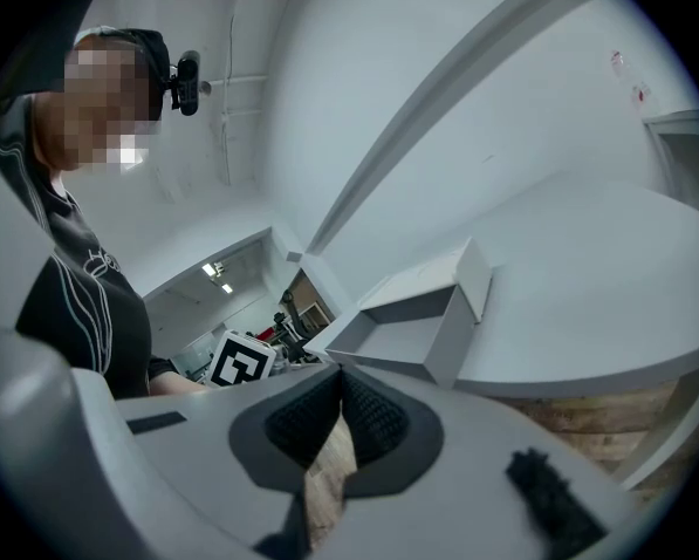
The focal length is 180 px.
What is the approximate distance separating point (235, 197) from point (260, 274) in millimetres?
4089

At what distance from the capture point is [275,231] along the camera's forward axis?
7.800ft

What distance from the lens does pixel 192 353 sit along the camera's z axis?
15.480ft

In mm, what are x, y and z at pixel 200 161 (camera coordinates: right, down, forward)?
(-1968, -1575, 1629)

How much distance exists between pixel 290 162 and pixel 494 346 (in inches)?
80.85

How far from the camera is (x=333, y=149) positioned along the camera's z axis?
115.6 centimetres

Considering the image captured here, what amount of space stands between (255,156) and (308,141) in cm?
131.0

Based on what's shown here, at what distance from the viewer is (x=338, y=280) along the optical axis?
8.045 ft

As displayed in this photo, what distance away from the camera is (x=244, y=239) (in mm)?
2171

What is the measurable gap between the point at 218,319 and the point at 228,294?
37.10 inches

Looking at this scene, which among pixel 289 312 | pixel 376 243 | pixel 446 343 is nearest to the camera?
pixel 446 343

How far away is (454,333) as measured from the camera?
17.7cm

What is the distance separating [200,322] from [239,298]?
5.329 ft

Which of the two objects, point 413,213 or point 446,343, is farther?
point 413,213

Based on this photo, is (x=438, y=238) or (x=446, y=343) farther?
(x=438, y=238)

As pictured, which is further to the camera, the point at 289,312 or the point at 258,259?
the point at 258,259

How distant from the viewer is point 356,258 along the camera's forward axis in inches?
75.60

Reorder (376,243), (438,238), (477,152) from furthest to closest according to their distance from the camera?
1. (376,243)
2. (438,238)
3. (477,152)

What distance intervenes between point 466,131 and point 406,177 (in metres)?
0.468

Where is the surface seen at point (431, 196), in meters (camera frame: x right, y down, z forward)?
(0.528, -0.533, 1.013)

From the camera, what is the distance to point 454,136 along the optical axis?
0.714 metres

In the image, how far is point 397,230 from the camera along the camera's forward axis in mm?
1350

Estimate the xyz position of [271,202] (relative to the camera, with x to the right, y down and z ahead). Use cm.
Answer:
(-117.0, -116.5, 237.1)
